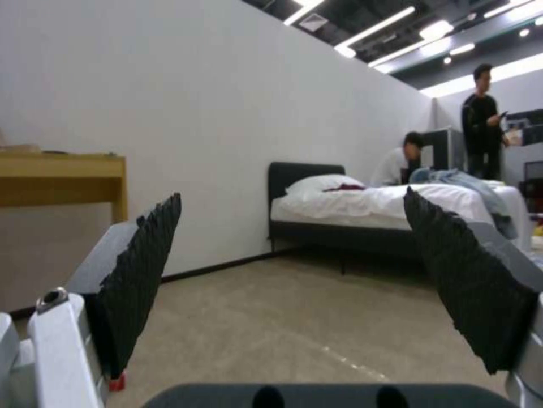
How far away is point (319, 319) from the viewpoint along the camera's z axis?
1582mm

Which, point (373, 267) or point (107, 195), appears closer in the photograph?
point (107, 195)

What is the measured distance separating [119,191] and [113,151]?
1.396 feet

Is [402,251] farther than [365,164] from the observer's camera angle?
No

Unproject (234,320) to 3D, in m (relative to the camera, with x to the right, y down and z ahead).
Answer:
(-0.229, 0.525, 1.637)

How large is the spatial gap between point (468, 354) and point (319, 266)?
1.523m

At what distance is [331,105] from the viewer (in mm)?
3943

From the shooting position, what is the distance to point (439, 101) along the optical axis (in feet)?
19.677

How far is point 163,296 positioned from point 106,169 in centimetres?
79.3

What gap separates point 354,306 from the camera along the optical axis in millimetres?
1725

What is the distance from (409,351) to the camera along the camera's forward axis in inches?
48.44

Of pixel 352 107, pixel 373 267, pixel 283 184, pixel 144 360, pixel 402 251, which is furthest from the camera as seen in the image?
pixel 352 107

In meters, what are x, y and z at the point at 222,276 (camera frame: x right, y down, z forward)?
(-0.460, 0.502, 2.513)

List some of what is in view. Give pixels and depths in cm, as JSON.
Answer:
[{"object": "white-sheeted bed", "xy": [395, 207], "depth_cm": 203.2}]

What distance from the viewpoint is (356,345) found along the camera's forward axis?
4.275ft

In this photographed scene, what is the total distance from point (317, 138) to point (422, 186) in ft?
6.223

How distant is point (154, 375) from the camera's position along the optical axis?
3.795 ft

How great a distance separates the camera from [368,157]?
456.1 cm
